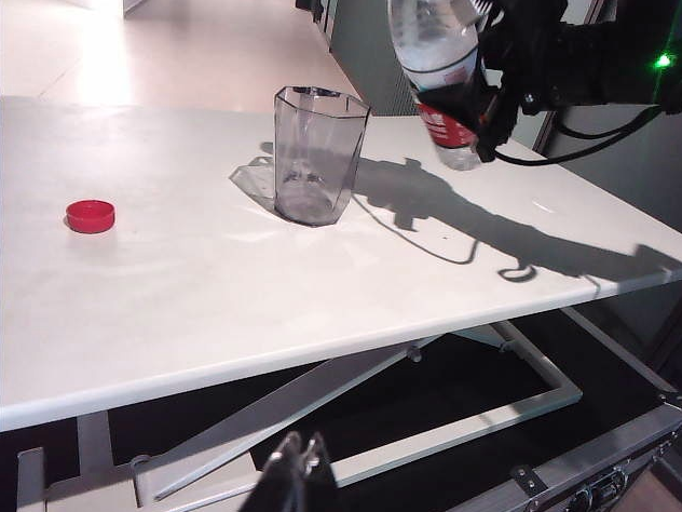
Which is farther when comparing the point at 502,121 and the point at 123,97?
the point at 123,97

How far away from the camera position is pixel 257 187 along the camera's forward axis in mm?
491

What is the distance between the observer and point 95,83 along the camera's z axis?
2941 mm

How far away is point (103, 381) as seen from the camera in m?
0.264

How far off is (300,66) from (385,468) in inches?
159.39

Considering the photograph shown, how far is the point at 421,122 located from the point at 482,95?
1.312 feet

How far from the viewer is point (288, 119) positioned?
397mm

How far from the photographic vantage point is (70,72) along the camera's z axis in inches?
118.70

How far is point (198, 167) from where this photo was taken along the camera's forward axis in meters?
0.504

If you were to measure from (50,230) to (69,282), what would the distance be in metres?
0.069

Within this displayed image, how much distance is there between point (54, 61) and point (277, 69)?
5.060 ft

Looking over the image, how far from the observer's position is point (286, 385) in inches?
20.99

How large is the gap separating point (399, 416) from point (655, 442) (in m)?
0.375

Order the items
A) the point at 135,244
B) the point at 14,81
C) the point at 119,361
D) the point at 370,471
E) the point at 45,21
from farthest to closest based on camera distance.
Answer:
the point at 45,21, the point at 14,81, the point at 370,471, the point at 135,244, the point at 119,361

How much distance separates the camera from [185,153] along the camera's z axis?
0.526m

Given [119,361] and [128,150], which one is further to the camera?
[128,150]

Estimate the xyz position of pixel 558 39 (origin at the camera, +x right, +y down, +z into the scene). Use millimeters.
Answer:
(157, -157, 354)

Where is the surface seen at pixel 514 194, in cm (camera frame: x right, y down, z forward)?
(21.1, -7.4, 59.5)

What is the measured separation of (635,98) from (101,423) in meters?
0.534

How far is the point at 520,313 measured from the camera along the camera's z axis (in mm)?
397

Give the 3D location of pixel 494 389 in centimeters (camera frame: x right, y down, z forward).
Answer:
(20.2, 17.5, 63.9)

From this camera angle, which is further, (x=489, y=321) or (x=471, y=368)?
(x=471, y=368)

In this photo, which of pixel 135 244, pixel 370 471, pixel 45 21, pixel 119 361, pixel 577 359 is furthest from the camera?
pixel 45 21
